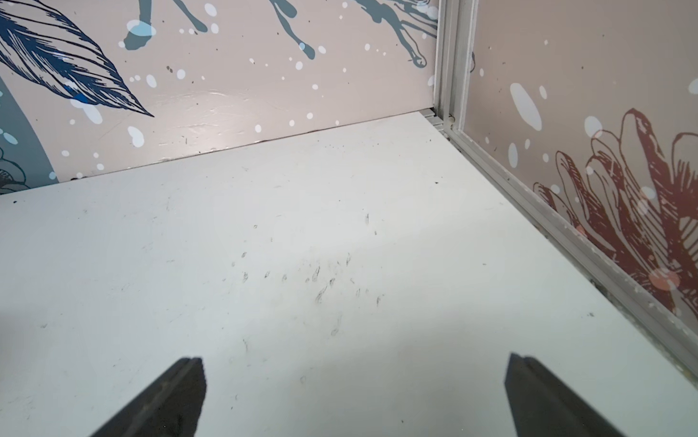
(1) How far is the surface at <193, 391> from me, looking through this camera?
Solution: 9 centimeters
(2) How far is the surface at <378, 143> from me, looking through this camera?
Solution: 43 centimeters
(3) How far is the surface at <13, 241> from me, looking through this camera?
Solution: 32 centimeters
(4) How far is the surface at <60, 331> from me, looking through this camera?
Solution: 24 centimeters
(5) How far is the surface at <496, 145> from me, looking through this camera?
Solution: 41 centimeters
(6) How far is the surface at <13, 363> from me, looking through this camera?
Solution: 22 centimeters
